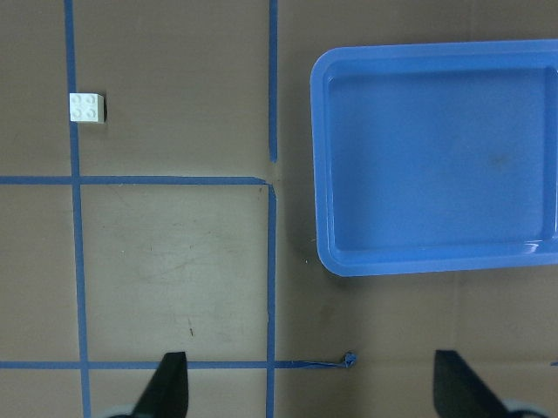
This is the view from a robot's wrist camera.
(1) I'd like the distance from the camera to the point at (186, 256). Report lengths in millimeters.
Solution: Estimated at 511 millimeters.
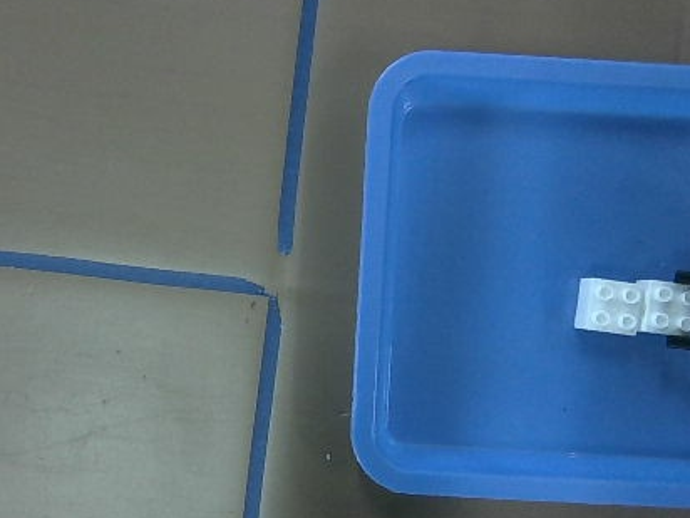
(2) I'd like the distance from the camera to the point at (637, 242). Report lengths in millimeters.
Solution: Estimated at 509 millimeters.
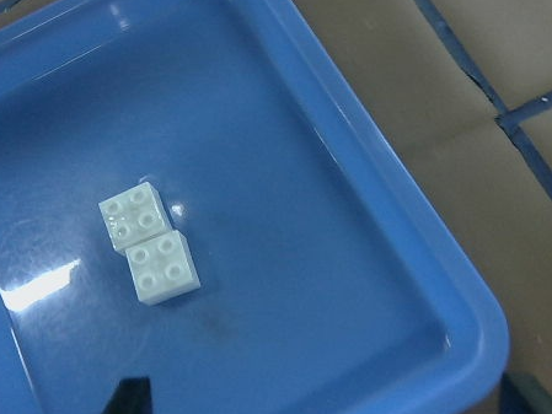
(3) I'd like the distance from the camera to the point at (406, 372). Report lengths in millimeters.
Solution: Estimated at 308 millimeters.
